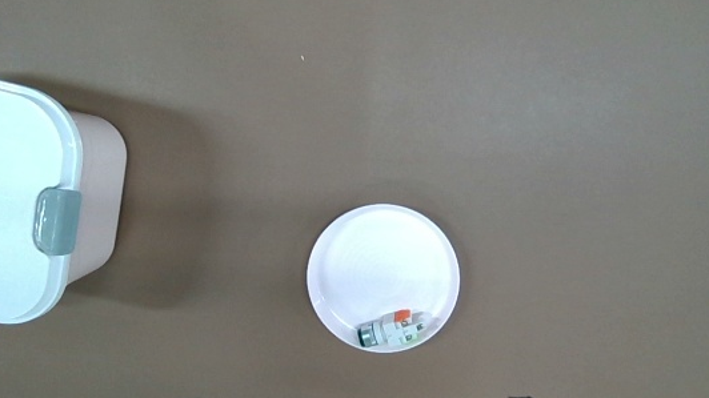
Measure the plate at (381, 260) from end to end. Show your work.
Physical size ≈ 18.4 cm
Edge pixels: (307, 278), (459, 278)
Size in pixels = 459 - 307 = 152 px
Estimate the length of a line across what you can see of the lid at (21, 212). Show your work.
Physical size ≈ 23.1 cm
Edge pixels: (21, 87), (21, 321)
Size in pixels = 321 - 87 = 234 px
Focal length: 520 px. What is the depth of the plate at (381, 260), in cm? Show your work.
Distance from the camera = focal length · physical size / size in pixels = 520 · 18.4 / 152 = 62.9 cm
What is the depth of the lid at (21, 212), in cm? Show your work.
Distance from the camera = focal length · physical size / size in pixels = 520 · 23.1 / 234 = 51.3 cm
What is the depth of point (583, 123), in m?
0.602
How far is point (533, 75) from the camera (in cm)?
59.7
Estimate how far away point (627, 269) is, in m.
0.622
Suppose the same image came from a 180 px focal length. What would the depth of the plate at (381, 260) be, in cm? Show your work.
Distance from the camera = focal length · physical size / size in pixels = 180 · 18.4 / 152 = 21.8 cm
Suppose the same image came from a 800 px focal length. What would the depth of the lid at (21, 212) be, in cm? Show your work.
Distance from the camera = focal length · physical size / size in pixels = 800 · 23.1 / 234 = 79.0 cm
